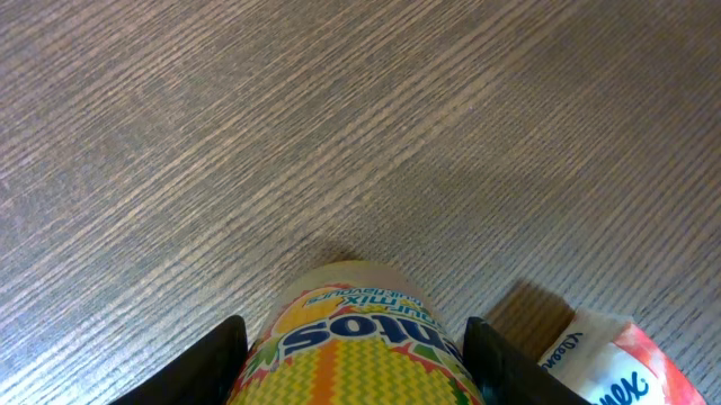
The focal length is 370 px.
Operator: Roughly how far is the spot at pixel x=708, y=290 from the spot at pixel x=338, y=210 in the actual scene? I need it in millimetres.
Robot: 149 mm
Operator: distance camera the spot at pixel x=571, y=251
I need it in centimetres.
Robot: 14.2 cm
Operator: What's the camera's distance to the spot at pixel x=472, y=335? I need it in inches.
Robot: 3.4 in
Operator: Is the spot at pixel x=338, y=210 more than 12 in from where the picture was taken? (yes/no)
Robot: no
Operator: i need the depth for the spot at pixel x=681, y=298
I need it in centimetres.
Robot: 14.2 cm
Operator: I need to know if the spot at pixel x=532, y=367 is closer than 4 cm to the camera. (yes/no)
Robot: no
